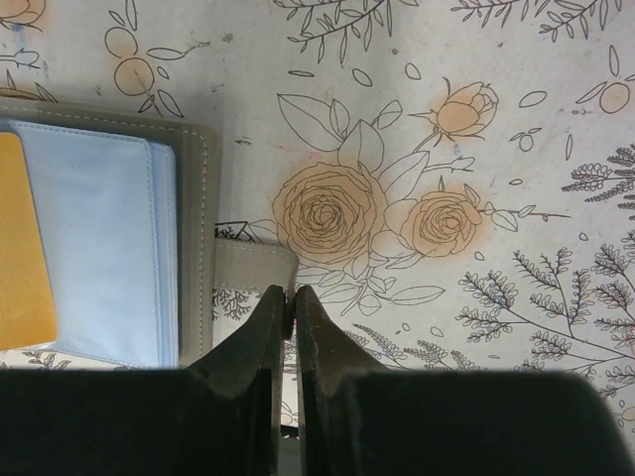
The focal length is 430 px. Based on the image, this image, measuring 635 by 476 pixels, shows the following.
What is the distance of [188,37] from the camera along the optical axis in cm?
12.7

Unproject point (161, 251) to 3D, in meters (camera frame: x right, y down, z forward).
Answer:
(-0.054, 0.005, 0.146)

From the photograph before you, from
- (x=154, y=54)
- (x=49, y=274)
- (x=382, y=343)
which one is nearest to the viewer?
(x=154, y=54)

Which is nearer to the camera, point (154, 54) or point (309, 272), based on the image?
point (154, 54)

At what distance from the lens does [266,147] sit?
14.2 cm

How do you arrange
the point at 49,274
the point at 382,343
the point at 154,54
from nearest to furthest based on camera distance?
the point at 154,54, the point at 49,274, the point at 382,343

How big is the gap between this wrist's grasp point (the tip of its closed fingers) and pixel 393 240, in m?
0.043

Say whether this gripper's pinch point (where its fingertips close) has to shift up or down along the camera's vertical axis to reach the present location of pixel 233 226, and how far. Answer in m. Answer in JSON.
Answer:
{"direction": "up", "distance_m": 0.024}

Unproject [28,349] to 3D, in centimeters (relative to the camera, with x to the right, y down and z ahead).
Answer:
(-12.3, 4.7, 17.3)

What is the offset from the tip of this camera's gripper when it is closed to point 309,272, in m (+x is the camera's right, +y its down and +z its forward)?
(0.006, -0.007, 0.015)

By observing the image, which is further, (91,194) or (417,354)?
(417,354)

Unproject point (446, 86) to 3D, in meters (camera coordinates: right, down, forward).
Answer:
(0.040, -0.047, 0.136)

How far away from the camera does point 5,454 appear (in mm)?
28

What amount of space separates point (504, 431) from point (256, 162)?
4.92 inches

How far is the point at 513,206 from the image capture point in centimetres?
15.5

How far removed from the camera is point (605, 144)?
0.146 metres

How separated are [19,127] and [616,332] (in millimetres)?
234

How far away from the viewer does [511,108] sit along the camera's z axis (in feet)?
0.460

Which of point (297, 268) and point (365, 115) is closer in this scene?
point (365, 115)

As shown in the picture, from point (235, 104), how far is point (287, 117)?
1.7cm

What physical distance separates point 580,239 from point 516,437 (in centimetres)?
15.5

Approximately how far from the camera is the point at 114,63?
0.129m

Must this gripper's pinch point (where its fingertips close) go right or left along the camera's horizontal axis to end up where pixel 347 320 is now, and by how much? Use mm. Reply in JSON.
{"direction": "right", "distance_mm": 22}

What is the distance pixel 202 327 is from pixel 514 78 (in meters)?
0.141

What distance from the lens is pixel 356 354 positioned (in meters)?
0.087

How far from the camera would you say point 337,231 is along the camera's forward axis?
15.7cm

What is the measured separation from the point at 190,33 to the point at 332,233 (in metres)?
0.080
